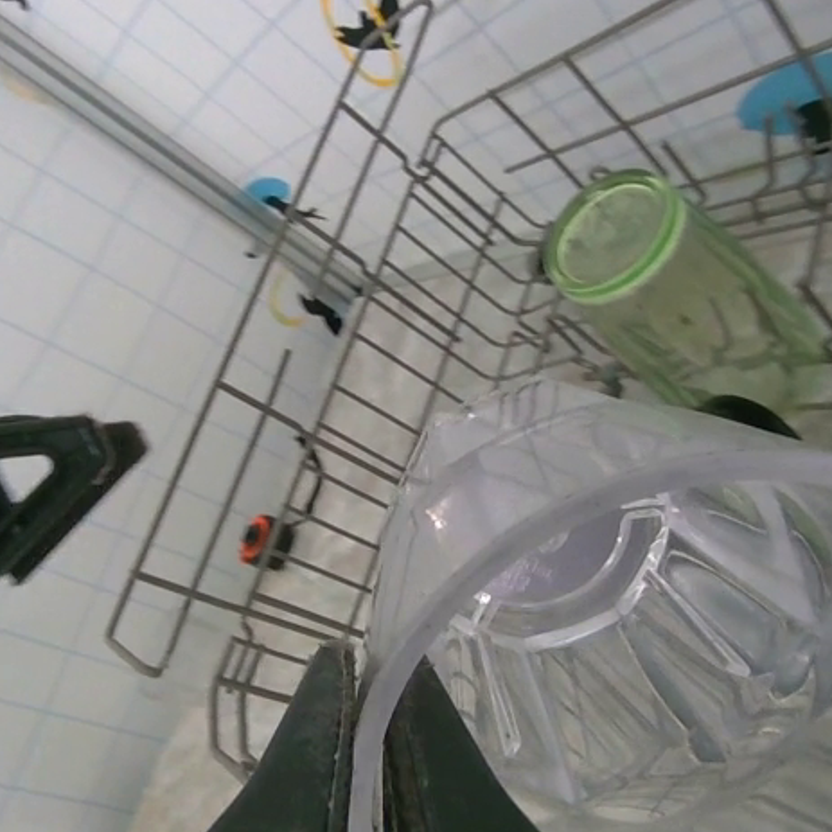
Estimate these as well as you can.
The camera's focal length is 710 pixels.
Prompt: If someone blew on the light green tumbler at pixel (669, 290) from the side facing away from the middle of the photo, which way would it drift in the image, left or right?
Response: left

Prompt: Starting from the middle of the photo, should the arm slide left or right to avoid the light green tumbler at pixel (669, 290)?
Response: left

